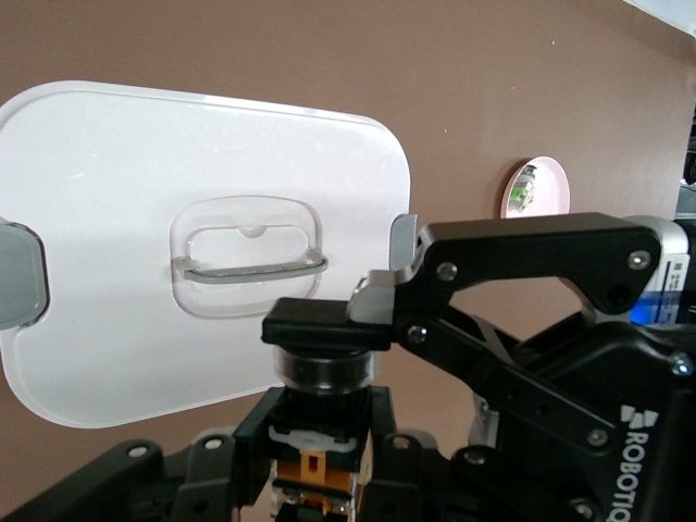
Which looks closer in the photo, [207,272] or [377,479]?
[377,479]

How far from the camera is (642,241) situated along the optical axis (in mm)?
98

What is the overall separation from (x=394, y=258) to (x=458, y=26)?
40.4cm

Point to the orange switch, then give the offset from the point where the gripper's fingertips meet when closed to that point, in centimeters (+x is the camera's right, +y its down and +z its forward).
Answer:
(313,470), offset (-0.1, -0.1, -4.0)

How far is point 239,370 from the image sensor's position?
0.348 meters

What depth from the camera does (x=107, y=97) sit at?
0.862ft

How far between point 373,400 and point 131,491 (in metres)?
0.076

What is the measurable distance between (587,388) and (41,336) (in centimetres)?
30.5

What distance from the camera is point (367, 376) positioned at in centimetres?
12.0

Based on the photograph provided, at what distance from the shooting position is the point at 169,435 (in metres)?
0.481

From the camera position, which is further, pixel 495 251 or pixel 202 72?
pixel 202 72

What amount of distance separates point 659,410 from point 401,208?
1.021ft

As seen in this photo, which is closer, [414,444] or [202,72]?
[414,444]

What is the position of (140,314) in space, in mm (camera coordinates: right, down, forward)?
(-150, 35, 298)

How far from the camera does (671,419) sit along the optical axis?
0.366 ft

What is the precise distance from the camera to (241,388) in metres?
0.352

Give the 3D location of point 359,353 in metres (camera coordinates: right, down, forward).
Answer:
(0.002, 0.024, 0.116)

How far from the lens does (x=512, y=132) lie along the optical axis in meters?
0.705
